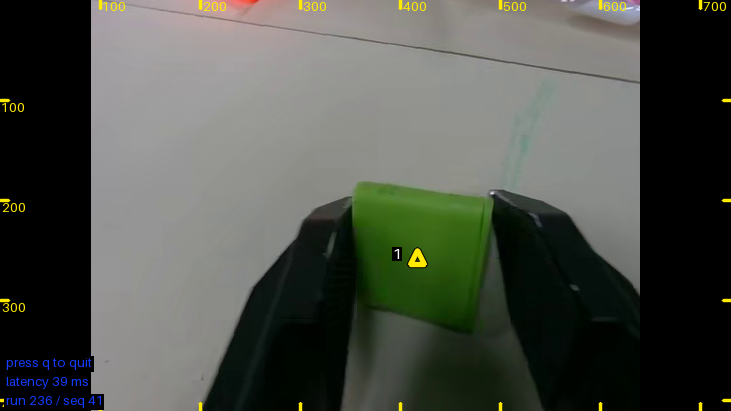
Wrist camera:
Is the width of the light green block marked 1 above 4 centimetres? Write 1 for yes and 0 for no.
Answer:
0
